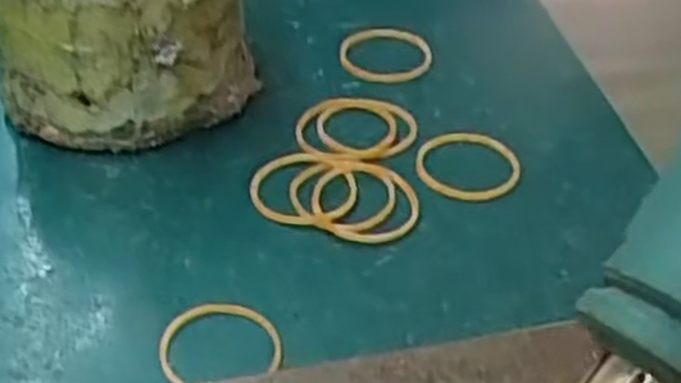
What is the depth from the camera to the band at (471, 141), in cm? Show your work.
Edges: (415, 168), (521, 168)
Real span across the view ≈ 3.4 cm
Apparent span = 521 - 415 = 106 px
Focal length ≈ 950 px
Distance from the camera = focal length * real span / apparent span = 950 * 3.4 / 106 = 30.5 cm
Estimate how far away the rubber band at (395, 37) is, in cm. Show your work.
Edges: (339, 55), (432, 55)
Real span across the view ≈ 3.4 cm
Apparent span = 432 - 339 = 93 px
Distance from the camera = focal length * real span / apparent span = 950 * 3.4 / 93 = 34.7 cm
